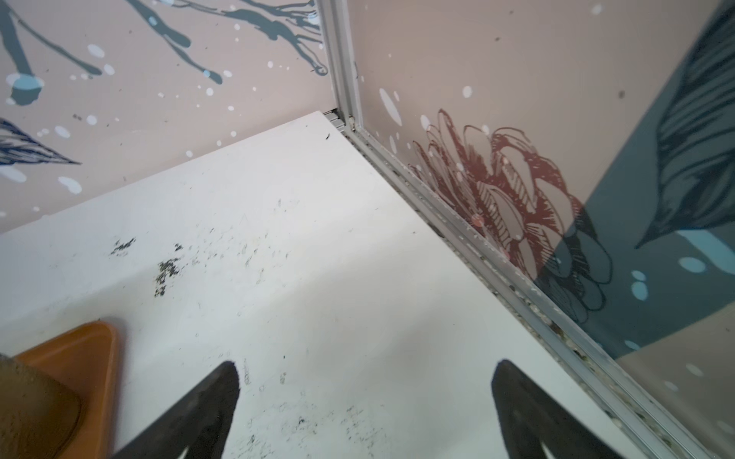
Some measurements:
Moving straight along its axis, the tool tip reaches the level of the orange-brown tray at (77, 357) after 10 cm.
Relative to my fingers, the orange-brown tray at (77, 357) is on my left.
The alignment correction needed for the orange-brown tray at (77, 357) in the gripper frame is 27 cm left and 12 cm down.
